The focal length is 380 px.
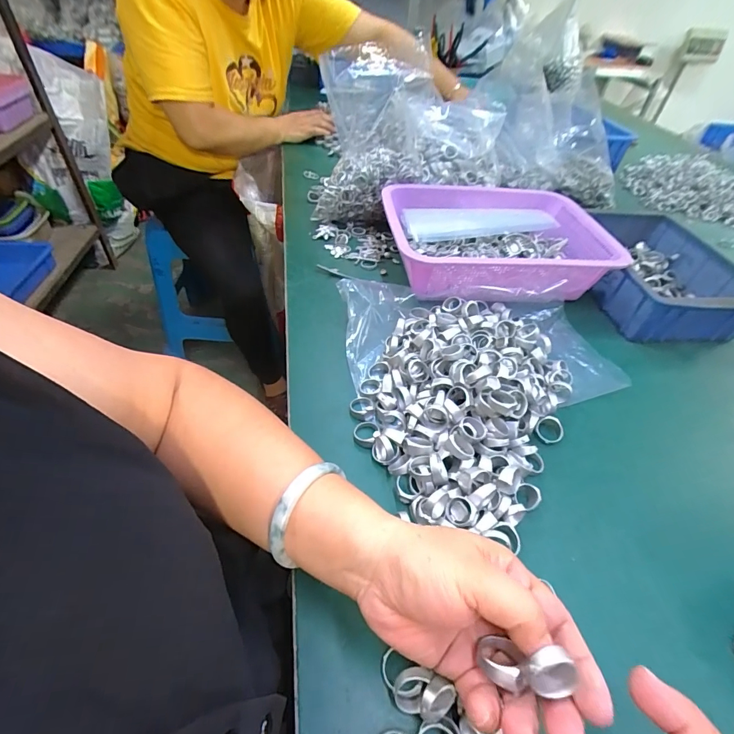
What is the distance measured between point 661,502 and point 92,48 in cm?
288.7

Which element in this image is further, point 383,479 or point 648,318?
point 648,318

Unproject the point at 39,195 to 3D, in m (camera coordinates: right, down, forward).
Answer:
(-1.223, -0.639, 1.434)

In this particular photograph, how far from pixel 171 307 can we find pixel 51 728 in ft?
4.196

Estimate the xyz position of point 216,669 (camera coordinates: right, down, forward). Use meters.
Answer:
(-0.069, 0.138, 0.175)

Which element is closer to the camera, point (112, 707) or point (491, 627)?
point (112, 707)

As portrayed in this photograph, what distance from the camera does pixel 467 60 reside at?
1.299m

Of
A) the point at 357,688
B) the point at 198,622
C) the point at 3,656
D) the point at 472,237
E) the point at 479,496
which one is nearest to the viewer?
the point at 3,656

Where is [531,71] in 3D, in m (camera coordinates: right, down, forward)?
(0.629, -1.130, 1.468)

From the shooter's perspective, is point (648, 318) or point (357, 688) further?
point (648, 318)

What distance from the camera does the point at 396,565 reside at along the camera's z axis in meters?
0.197

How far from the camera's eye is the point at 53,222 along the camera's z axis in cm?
151.4

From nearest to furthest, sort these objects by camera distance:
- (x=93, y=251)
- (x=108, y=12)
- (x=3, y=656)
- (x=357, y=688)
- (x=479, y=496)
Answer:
1. (x=3, y=656)
2. (x=357, y=688)
3. (x=479, y=496)
4. (x=93, y=251)
5. (x=108, y=12)

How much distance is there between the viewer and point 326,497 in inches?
9.25

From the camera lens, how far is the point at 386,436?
0.344 meters

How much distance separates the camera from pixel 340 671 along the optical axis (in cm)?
24.4

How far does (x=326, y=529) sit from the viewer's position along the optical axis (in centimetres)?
22.0

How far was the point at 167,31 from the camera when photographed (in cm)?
64.6

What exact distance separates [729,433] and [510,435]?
254 millimetres

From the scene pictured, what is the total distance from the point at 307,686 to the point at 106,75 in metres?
2.773

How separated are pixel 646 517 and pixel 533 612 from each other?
0.230 m

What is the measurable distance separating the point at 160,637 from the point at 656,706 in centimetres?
21.2

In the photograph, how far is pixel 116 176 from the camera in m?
0.918
